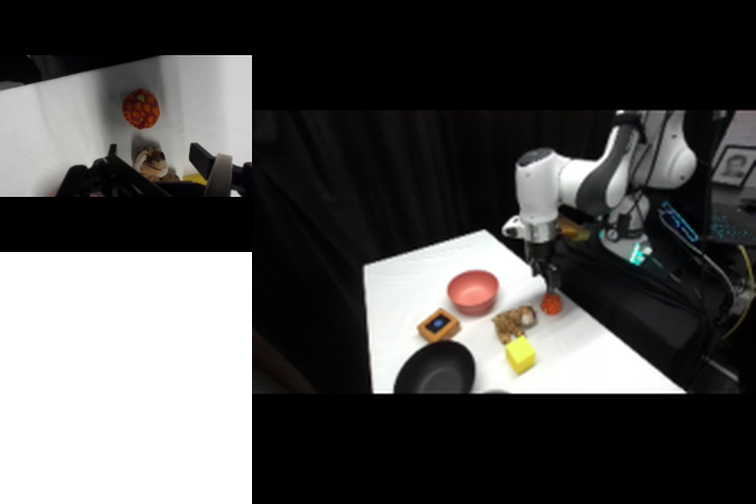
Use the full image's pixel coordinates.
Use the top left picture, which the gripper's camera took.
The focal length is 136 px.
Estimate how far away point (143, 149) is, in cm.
24.3
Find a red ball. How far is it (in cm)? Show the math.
Position in the image: (140, 108)
Edges: (140, 89), (140, 128)
Apparent size = 128 − 89 = 39 px
Real size ≈ 6.6 cm
Distance from the camera = focal length × real size / apparent size = 136 × 6.6 / 39 = 23.0 cm
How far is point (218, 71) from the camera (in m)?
0.251
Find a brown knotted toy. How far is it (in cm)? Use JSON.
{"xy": [150, 161], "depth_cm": 23.0}
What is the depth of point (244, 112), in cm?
26.5
